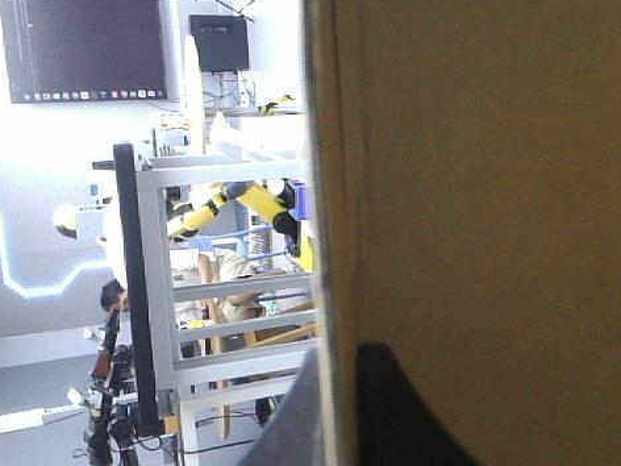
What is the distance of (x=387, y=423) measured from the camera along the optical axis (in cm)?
8.8

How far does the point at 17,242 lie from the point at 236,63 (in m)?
2.137

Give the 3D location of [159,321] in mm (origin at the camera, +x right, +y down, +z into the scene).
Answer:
(-386, 228, 1702)

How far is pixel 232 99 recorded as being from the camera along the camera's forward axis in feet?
15.125

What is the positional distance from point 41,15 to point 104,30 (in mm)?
416

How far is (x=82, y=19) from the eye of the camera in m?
4.700

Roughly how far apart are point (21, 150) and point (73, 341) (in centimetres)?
151.1

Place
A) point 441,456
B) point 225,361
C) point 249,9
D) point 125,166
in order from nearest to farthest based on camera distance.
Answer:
point 441,456
point 125,166
point 225,361
point 249,9

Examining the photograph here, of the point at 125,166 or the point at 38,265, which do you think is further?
the point at 38,265

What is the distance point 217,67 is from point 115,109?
919mm

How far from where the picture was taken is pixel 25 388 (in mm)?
4848

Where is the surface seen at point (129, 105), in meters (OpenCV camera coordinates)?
(-1.346, -0.951, 4.940)

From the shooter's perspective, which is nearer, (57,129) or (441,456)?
(441,456)

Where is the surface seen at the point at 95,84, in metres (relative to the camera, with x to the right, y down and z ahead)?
(-1.554, -1.076, 4.816)

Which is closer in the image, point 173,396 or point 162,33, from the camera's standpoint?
point 173,396

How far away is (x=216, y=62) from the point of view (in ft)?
14.910

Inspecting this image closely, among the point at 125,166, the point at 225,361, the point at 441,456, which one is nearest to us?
the point at 441,456

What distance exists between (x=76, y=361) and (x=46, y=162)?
153.3 cm

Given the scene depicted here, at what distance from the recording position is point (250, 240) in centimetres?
409.9

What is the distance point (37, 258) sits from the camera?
5084mm

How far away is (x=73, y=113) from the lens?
4.882 meters

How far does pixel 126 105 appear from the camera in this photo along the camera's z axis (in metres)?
4.935

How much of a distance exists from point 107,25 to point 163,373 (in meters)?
3.688
